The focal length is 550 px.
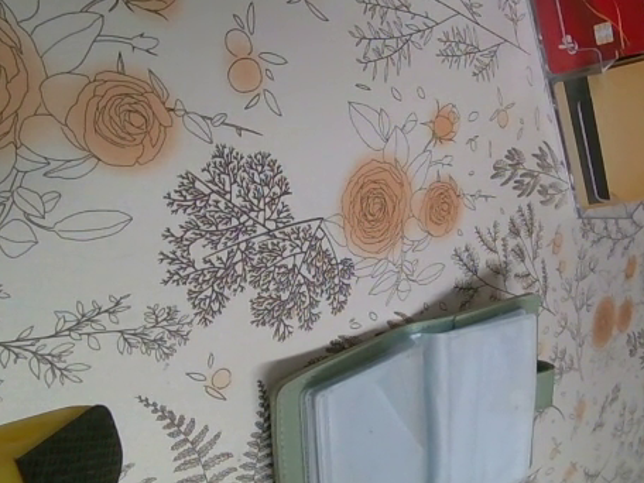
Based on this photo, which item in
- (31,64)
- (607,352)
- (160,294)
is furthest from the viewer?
(607,352)

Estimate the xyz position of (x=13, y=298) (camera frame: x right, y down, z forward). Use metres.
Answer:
(-0.080, 0.015, 0.150)

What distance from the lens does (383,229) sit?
0.760 ft

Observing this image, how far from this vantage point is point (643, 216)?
0.417 m

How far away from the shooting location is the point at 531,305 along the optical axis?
0.933 ft

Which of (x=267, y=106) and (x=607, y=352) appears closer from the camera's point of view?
(x=267, y=106)

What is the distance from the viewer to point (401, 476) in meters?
0.244

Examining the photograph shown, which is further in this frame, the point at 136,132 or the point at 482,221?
the point at 482,221

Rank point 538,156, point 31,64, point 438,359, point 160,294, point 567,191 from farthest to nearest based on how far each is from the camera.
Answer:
1. point 567,191
2. point 538,156
3. point 438,359
4. point 160,294
5. point 31,64

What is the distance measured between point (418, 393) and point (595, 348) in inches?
8.46

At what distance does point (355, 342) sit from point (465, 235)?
8.3 cm

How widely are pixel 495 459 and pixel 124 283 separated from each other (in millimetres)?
211

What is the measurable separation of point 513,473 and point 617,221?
0.207 m

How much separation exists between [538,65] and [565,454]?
0.271 meters

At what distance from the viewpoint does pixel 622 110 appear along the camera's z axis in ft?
0.959

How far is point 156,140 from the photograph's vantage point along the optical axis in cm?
16.7

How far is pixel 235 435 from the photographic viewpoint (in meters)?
0.199

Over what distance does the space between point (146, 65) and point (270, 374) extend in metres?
0.113

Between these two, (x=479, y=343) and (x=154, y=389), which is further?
(x=479, y=343)

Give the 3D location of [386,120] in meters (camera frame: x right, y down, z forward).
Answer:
(0.027, -0.050, 0.224)

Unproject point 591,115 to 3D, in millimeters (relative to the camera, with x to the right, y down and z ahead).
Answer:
(154, -73, 301)

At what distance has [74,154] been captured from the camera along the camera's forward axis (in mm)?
153

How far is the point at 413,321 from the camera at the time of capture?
0.252 metres
